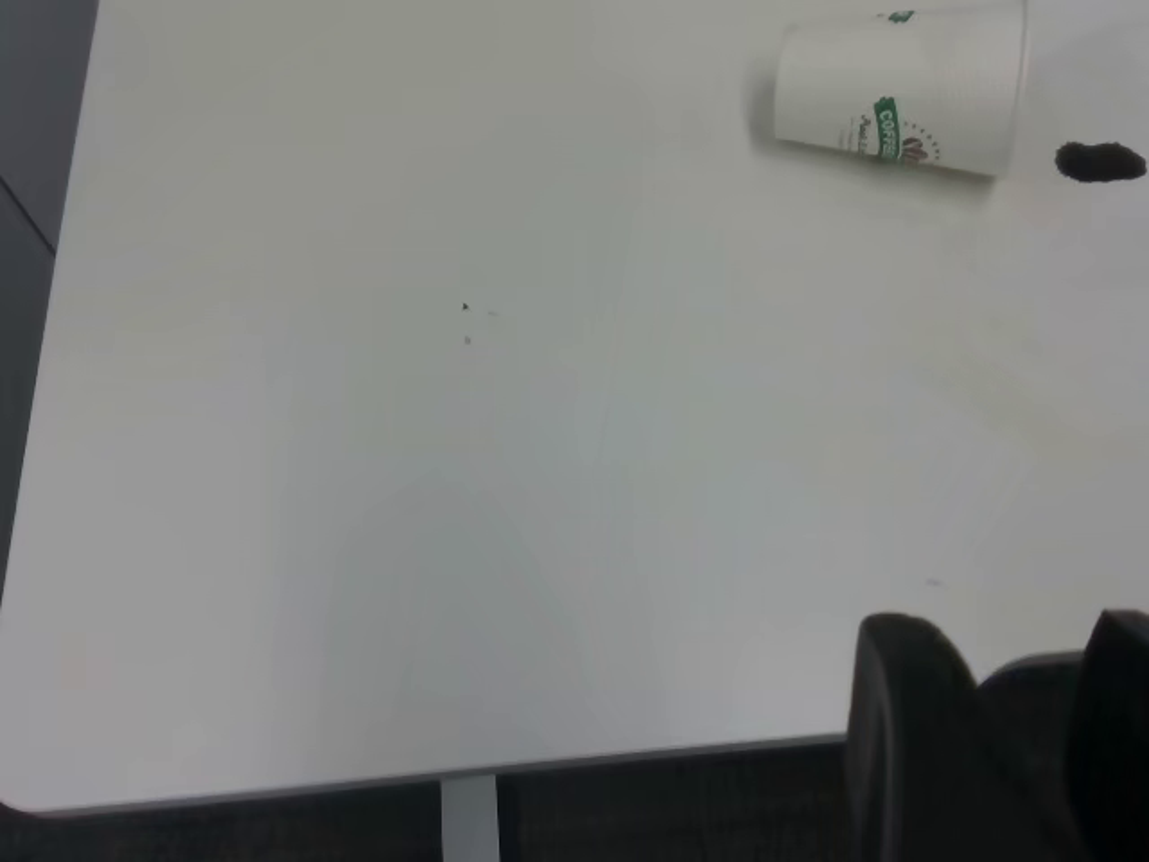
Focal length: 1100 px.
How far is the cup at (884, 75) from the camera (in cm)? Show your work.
True span ≈ 11.9 cm
Edges: (778, 65), (1021, 89)
Span in pixels = √((1021 − 778)² + (89 − 65)²) = 244 px
Distance from the camera = focal length × true span / span in pixels = 1100 × 11.9 / 244 = 53.6 cm
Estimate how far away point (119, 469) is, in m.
0.53
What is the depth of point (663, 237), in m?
0.58
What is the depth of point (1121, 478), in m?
0.51
